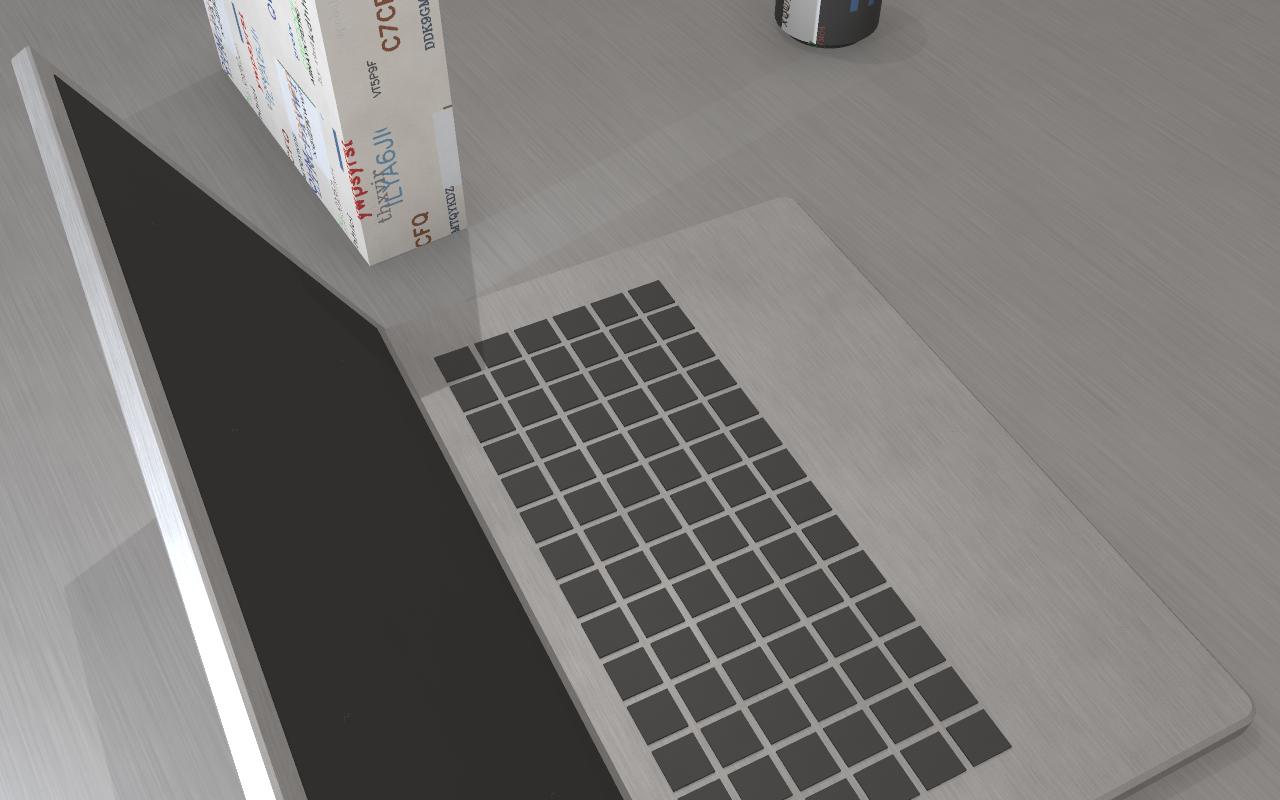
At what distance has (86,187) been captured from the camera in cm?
38.2

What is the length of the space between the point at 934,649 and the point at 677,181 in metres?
0.299

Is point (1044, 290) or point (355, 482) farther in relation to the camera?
point (1044, 290)

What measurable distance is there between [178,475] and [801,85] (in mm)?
505

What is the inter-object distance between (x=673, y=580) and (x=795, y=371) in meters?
0.122

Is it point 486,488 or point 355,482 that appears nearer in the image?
point 355,482

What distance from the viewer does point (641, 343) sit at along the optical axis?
0.572 metres

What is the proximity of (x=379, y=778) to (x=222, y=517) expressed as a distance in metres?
0.073

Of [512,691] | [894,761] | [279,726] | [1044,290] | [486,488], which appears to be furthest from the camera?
[1044,290]

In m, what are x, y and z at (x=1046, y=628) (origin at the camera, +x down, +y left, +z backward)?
(0.084, -0.149, -0.475)

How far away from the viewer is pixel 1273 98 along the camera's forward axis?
71.8 cm

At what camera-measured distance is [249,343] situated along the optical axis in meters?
0.410

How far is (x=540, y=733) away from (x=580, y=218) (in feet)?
1.044

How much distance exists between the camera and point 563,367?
56.2 cm

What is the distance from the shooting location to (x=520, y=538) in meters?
0.502

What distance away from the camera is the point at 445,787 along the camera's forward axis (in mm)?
314

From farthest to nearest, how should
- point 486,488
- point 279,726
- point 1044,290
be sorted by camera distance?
point 1044,290, point 486,488, point 279,726

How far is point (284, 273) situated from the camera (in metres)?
0.500

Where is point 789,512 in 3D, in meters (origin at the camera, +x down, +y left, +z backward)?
(0.044, -0.059, -0.510)

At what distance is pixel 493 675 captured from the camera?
396 millimetres

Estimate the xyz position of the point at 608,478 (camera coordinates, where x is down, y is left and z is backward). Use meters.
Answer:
(0.032, 0.013, -0.521)

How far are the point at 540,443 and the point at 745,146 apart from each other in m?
0.239

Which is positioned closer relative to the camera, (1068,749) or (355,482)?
(355,482)
